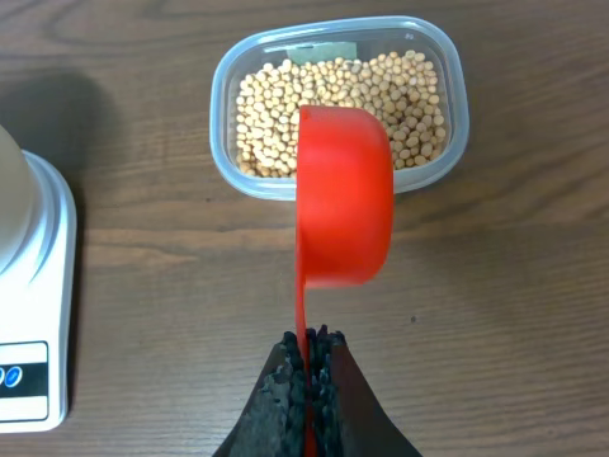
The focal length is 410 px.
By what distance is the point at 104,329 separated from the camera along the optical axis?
312mm

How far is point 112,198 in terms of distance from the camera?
33.9 cm

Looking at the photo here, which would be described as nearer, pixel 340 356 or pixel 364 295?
pixel 340 356

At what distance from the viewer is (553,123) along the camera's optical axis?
31.1 centimetres

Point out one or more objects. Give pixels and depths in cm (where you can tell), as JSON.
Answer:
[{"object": "clear tub", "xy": [456, 121]}, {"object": "red scoop", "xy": [343, 203], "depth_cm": 10.9}]

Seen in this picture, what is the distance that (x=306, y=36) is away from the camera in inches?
10.78

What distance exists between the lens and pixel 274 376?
0.08m

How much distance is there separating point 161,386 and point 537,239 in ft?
0.94

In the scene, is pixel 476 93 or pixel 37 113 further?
pixel 37 113

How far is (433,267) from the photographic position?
0.967ft

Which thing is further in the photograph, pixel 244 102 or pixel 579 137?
pixel 579 137

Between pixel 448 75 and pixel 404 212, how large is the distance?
0.324 ft

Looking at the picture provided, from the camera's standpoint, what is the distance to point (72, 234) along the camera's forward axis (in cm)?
32.0

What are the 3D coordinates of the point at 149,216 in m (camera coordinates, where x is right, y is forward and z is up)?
(-0.126, 0.331, 0.010)

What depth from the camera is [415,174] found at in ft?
0.79

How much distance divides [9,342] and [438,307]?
311 millimetres

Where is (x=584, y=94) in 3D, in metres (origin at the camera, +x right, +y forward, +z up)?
(0.214, 0.314, 0.102)

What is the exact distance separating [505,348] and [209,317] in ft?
0.68
